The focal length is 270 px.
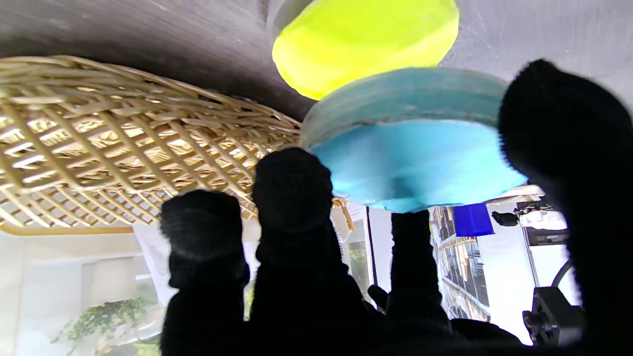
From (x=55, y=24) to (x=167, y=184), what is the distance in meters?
0.086

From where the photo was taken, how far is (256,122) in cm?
19.6

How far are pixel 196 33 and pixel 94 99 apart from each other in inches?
2.23

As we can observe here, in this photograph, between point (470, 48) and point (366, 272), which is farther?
point (366, 272)

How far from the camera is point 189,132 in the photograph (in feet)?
0.486

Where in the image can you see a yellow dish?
[363, 42]

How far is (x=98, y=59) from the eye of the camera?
0.468 feet

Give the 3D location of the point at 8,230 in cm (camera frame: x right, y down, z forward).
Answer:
(-44.7, 7.8, 37.6)

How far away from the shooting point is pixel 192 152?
0.147 meters

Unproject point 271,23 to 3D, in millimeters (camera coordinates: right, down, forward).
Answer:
(-22, -65, 116)

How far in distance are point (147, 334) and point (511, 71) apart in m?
0.632

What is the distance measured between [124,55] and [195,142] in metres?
0.059

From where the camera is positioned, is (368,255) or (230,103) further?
(368,255)

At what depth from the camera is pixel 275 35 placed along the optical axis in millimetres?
116

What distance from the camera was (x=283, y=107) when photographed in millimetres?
222

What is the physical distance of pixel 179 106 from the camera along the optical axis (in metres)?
0.154

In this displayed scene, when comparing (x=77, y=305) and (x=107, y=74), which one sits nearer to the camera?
(x=107, y=74)

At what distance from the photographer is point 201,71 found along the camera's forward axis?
16.4 centimetres
